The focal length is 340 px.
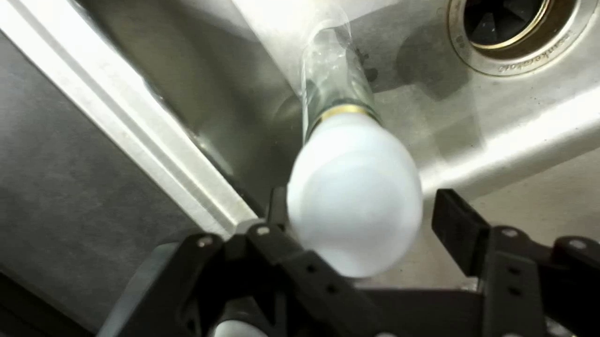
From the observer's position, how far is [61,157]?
22.8cm

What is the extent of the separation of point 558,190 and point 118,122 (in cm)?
34.4

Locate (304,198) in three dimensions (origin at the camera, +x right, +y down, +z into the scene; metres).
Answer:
(0.002, 0.011, 0.124)

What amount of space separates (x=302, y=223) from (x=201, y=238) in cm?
3.6

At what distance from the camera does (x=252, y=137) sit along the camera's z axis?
0.914 feet

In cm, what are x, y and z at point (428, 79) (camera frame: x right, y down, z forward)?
(11.7, -8.2, 31.4)

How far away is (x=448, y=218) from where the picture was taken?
14.9 centimetres

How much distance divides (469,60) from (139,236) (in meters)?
0.312

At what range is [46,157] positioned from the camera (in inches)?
9.04

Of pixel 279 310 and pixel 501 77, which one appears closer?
pixel 279 310

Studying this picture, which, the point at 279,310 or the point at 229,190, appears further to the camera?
the point at 229,190

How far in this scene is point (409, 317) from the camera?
84 mm

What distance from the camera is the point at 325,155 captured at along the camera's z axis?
0.392 ft

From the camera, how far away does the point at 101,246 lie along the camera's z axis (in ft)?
0.882

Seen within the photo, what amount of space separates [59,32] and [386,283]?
0.296 meters

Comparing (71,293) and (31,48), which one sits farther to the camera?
(71,293)

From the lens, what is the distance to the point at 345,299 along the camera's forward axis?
0.081 m

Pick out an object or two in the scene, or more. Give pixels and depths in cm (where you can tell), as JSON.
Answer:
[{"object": "stainless steel sink", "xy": [128, 112], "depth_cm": 20.5}, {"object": "clear bottle", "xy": [335, 77]}, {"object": "gold band", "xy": [346, 110]}]
